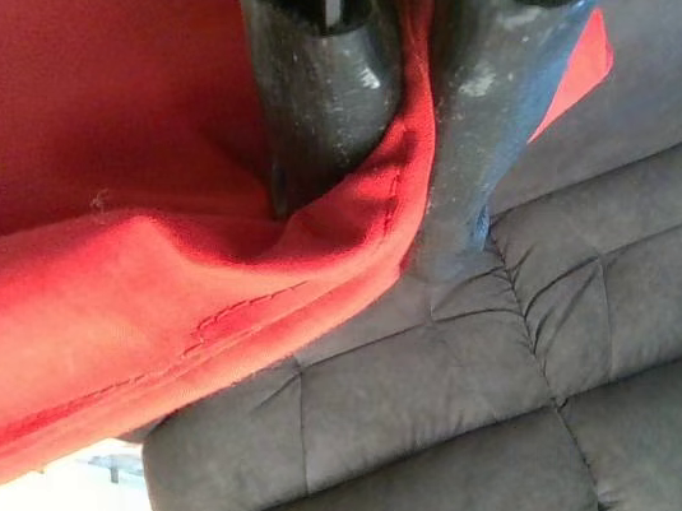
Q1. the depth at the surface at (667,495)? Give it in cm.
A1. About 73.9 centimeters

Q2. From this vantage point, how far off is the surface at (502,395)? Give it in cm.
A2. About 82.9 centimeters

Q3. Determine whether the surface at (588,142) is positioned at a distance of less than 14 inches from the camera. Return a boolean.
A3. False

